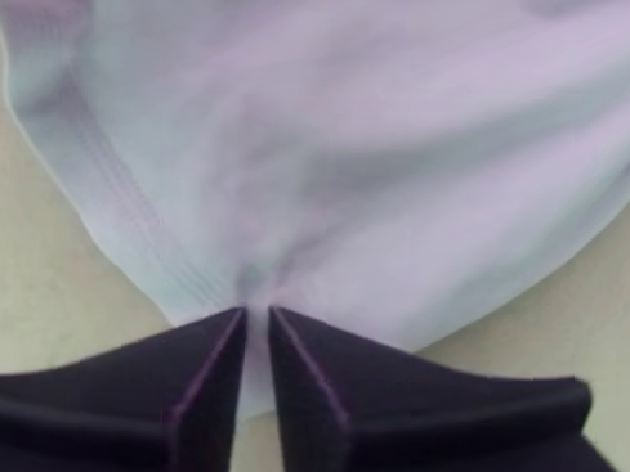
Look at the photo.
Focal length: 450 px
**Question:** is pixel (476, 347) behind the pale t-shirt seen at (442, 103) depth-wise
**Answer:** Yes

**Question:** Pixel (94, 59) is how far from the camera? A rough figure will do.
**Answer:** Estimated at 9 centimetres.

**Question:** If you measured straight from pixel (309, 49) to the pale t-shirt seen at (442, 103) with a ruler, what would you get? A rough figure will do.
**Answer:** Approximately 3 centimetres.

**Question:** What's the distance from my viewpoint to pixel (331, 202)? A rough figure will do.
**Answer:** 11 centimetres.

